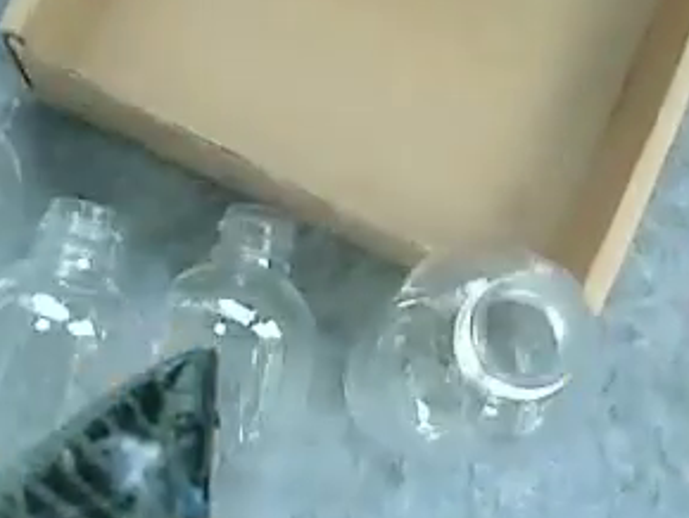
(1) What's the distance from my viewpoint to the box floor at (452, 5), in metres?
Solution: 0.296 metres
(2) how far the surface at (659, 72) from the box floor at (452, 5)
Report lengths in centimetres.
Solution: 6.1 centimetres
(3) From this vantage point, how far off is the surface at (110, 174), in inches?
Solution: 11.0 inches
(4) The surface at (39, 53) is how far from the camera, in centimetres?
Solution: 24.5 centimetres
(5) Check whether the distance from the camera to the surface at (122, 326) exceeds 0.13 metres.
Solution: yes
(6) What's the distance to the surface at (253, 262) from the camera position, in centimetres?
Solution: 27.9 centimetres
